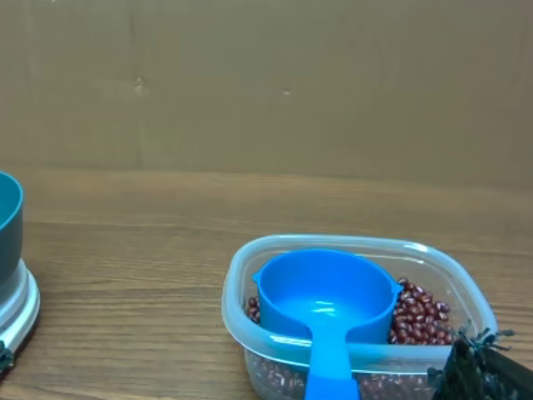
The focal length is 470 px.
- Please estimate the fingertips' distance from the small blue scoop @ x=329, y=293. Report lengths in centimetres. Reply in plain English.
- The gap between the jaw tips and the small blue scoop @ x=329, y=293 is about 25.5 centimeters.
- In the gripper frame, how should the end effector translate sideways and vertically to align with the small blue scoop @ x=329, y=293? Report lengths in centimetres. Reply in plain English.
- The alignment correction needed for the small blue scoop @ x=329, y=293 in the tool frame is 7.7 centimeters to the right and 13.4 centimeters down.
